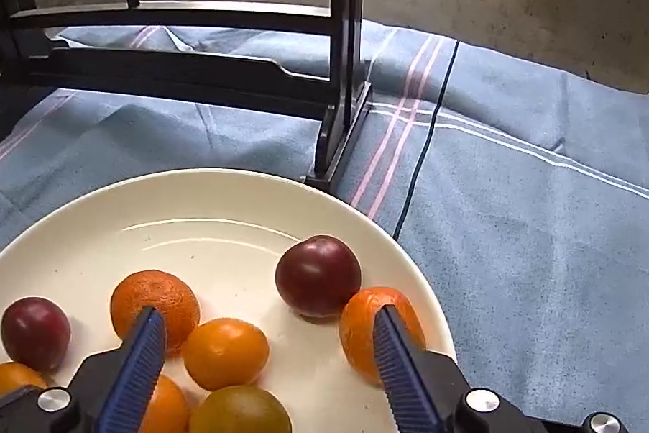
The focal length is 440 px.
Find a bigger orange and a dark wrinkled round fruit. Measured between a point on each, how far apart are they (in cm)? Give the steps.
Bigger orange: pixel (162, 291), depth ≈ 20.1 cm
Dark wrinkled round fruit: pixel (318, 272), depth ≈ 20.4 cm
Gap across the image ≈ 7.4 cm
Depth gap = 20.4 - 20.1 = 0.3 cm
Straight-line distance = √(gap across the image² + depth gap²) = √(7.4² + 0.3²) = 7.4 cm
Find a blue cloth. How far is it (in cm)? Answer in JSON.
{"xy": [601, 249], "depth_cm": 24.0}
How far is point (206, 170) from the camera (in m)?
0.270
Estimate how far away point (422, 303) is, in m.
0.195
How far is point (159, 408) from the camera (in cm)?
16.7
